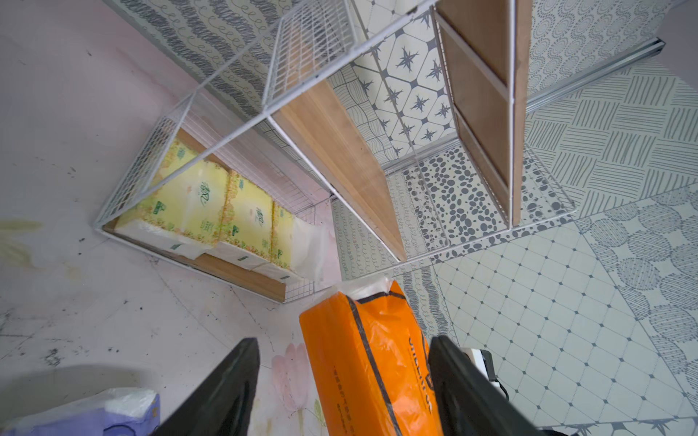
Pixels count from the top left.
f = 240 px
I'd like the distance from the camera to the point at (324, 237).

About 51.6 centimetres.

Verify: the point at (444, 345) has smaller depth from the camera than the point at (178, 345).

Yep.

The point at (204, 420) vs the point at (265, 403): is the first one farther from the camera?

Nope.

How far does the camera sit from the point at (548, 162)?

About 65.2 centimetres.

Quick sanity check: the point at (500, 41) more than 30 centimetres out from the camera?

Nope.

